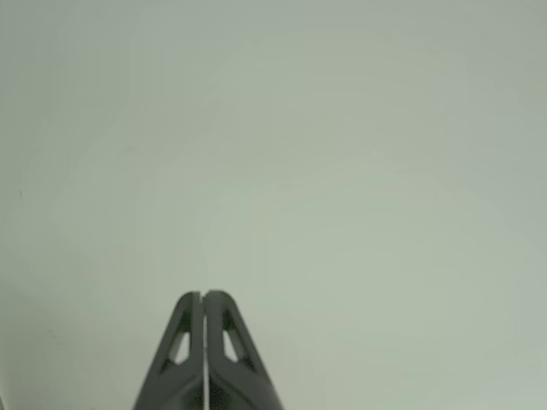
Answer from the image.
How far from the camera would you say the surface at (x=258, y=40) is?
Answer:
62 cm
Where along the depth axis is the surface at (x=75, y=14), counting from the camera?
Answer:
57 cm
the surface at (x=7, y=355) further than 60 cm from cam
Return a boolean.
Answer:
true
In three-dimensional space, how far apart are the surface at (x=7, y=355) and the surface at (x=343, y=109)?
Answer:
74 cm
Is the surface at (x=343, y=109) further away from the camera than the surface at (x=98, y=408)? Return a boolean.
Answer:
false
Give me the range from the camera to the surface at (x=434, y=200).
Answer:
74 cm
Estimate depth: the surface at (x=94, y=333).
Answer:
76 cm
